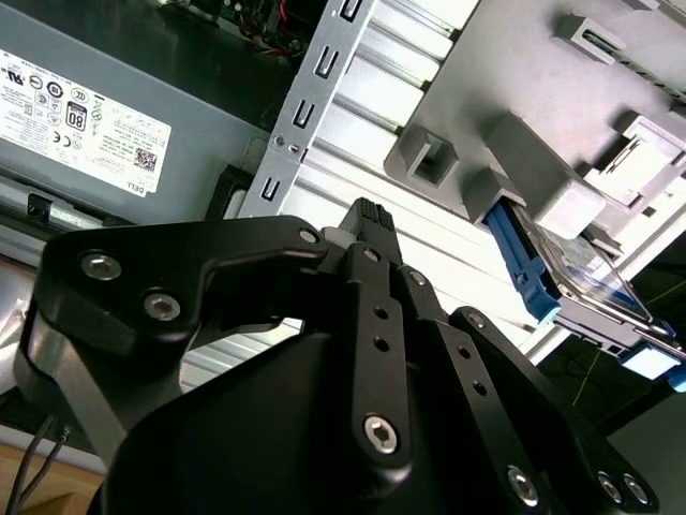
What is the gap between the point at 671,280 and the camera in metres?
1.346

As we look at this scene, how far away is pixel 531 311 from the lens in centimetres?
24.1

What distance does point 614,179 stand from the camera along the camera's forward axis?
33.8 cm

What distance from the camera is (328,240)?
130mm

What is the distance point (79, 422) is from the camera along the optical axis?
7.0 cm

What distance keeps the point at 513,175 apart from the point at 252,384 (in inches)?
9.93

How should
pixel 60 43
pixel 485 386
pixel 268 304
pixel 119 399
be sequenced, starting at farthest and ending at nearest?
1. pixel 60 43
2. pixel 268 304
3. pixel 485 386
4. pixel 119 399

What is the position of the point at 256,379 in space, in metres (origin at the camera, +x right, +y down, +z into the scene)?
(-0.015, 0.021, 0.073)

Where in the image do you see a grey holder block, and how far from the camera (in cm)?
(504, 129), 32.4 cm

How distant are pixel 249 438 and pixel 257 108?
0.597 ft

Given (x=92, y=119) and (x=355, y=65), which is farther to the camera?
(x=355, y=65)

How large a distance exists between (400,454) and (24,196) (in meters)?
0.229

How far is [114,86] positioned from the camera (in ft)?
0.612

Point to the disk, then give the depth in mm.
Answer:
(584, 269), 284 mm

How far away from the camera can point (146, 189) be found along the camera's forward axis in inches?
8.37

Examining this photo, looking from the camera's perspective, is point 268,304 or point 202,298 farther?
point 268,304

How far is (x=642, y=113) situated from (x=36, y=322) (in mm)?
394

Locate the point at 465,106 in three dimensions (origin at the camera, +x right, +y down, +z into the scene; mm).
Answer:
(97, -115, 328)

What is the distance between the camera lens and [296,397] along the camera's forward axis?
0.241 ft
